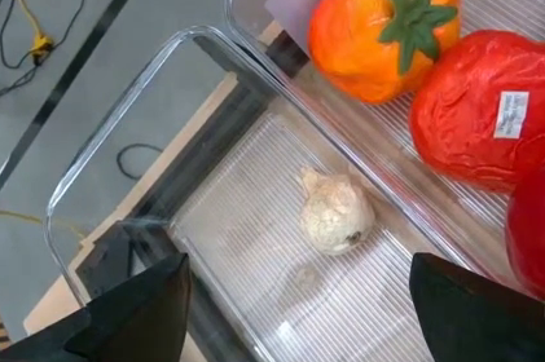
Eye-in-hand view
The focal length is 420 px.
Question: By how much, and which way, is the orange pepper off to the side of the gripper? A rough figure will do. Reply in plain English.
Answer: With respect to the gripper tips, the lateral displacement of the orange pepper is 2 inches to the right.

Question: Should you shift left or right to be lined up with the small garlic bulb? Reply in plain English.
Answer: Relative to the end effector, the small garlic bulb falls on the right.

Question: What's the along-axis gap between the gripper tips and the orange pepper? A rough figure will do. Reply in plain English.
Answer: Along the tool axis, the orange pepper sits beyond the tool tip by 5 inches.

Question: Forward distance along the gripper's pointing direction, fingertips to the small garlic bulb? A rough figure will do. Reply in plain English.
Answer: Moving straight along its axis, the tool tip reaches the level of the small garlic bulb after 5 inches.

